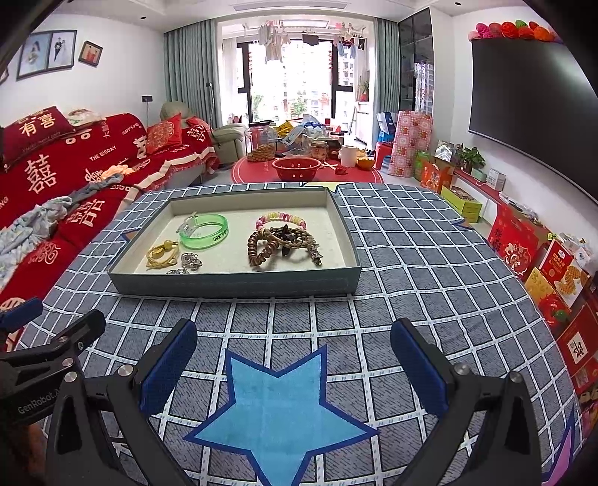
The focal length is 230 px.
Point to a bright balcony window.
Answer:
(292, 75)

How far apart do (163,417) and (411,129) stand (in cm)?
269.4

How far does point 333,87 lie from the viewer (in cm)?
358.7

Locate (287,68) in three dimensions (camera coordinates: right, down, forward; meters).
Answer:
(-0.096, -3.536, 3.294)

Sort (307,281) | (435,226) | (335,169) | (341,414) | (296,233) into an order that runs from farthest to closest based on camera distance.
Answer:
(335,169) → (435,226) → (296,233) → (307,281) → (341,414)

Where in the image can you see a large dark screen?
[530, 108]

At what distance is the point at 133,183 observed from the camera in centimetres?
100.4

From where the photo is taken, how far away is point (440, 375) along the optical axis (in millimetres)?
59

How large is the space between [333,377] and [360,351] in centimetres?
3.4

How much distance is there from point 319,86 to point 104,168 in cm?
404.0

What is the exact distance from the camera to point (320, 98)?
373.0cm

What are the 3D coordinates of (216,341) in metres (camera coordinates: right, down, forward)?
(-0.068, 0.076, 0.186)

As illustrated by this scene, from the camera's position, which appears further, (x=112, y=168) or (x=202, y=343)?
(x=112, y=168)

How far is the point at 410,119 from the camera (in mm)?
1884

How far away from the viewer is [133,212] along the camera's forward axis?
42.2 cm

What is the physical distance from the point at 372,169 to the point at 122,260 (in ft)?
3.409

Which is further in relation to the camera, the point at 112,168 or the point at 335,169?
the point at 112,168

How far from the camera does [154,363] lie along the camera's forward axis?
6.6cm

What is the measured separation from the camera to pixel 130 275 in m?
0.205
